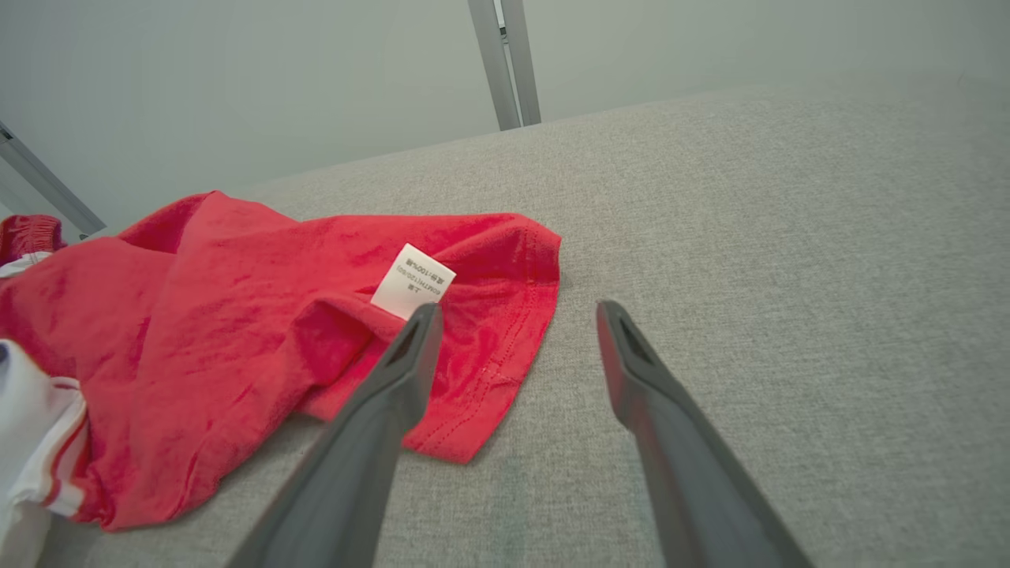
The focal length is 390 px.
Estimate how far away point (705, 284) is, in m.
0.184
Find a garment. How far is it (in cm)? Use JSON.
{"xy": [211, 326], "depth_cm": 18.8}
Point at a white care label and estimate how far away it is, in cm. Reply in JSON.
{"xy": [415, 282], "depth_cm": 17.1}
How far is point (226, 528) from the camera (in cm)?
15.5
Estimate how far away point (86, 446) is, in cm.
17.7
